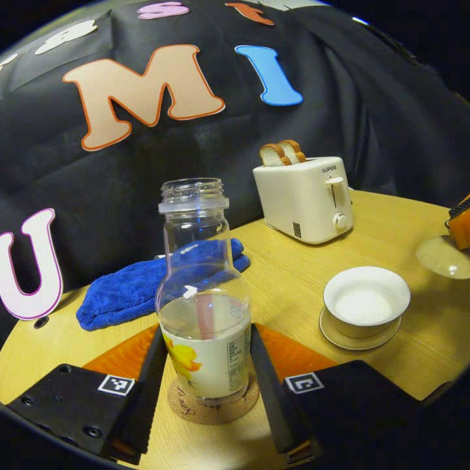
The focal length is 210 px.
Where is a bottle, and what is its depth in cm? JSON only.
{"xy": [204, 291], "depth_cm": 10.1}
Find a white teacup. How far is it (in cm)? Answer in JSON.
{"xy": [367, 291], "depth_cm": 14.7}
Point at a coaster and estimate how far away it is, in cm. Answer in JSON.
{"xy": [349, 343], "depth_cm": 13.1}
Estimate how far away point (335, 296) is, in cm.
15.0
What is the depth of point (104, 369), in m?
0.074
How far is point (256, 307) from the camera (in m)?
0.243
